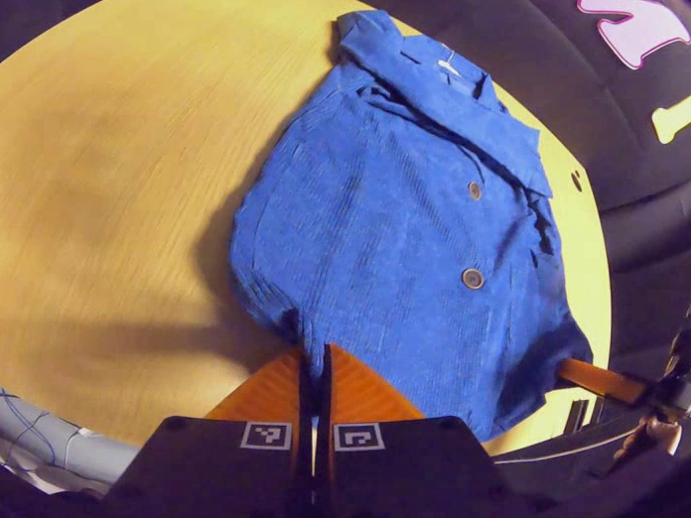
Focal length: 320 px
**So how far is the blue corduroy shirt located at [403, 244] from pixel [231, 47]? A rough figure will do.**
It comes to 27 centimeters.

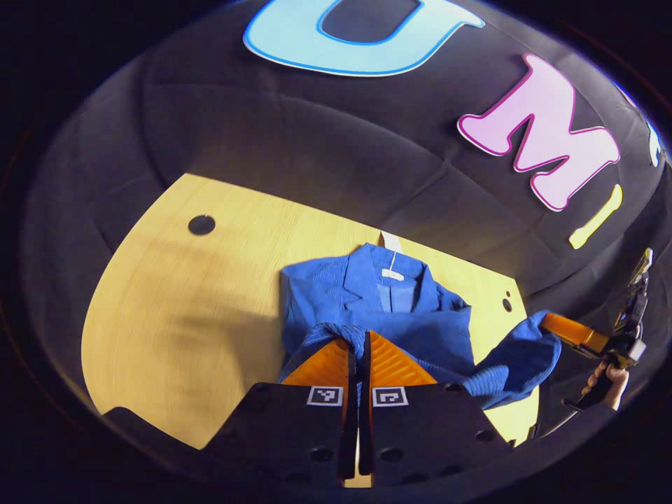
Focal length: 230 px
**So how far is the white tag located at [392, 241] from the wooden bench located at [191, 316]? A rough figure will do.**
It comes to 48 centimeters.

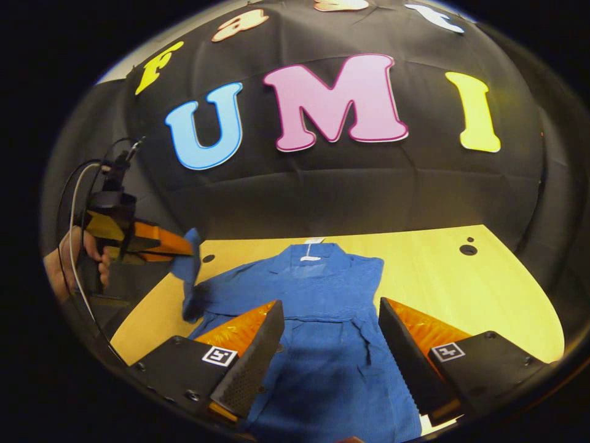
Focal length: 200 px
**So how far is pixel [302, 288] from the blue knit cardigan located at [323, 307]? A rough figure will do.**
It comes to 9 centimeters.

